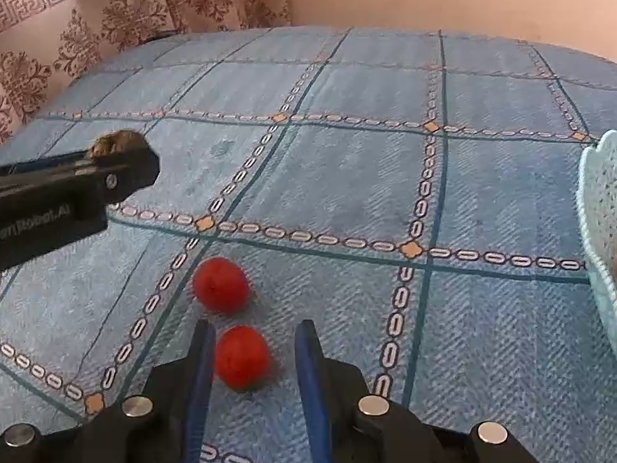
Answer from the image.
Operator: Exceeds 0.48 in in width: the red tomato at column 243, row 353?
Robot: Yes.
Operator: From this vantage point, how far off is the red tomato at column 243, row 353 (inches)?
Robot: I'd estimate 6.2 in.
